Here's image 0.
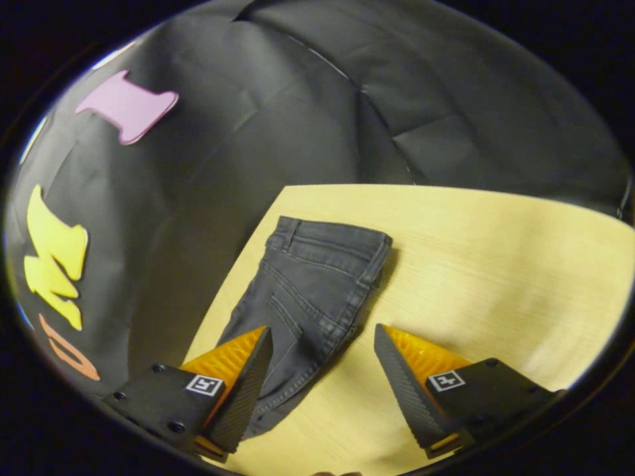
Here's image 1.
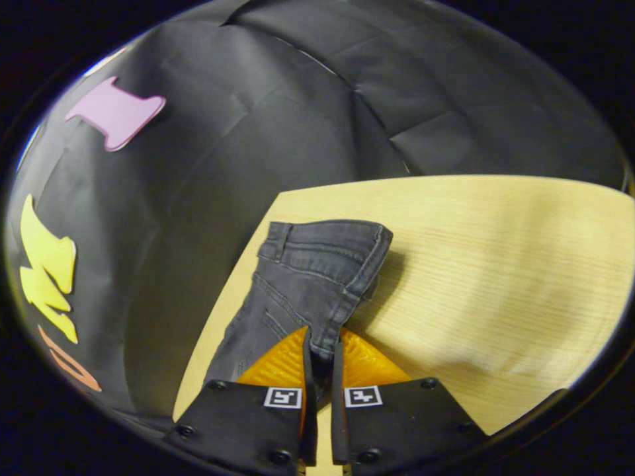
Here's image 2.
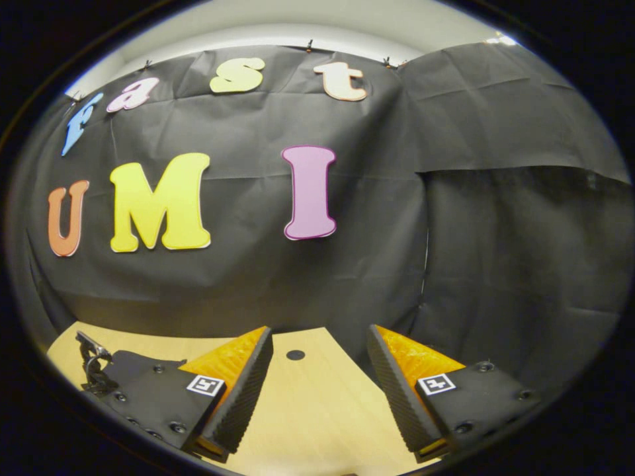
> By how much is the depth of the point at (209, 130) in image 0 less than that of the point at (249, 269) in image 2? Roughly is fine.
8 inches
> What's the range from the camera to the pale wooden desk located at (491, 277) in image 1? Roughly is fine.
4 inches
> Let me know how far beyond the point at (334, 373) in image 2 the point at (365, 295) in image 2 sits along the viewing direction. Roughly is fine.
11 inches
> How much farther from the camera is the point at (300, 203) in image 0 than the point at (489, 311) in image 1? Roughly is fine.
12 inches
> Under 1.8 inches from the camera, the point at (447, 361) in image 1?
no
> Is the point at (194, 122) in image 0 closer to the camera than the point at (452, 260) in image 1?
no
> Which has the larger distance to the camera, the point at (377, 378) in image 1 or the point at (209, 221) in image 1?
the point at (209, 221) in image 1
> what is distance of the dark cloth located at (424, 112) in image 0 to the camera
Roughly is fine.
18 inches
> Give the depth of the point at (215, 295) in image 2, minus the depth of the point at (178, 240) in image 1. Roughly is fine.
7 inches
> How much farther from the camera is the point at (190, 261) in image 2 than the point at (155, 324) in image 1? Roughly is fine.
7 inches
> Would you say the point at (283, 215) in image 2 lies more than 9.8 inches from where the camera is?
yes
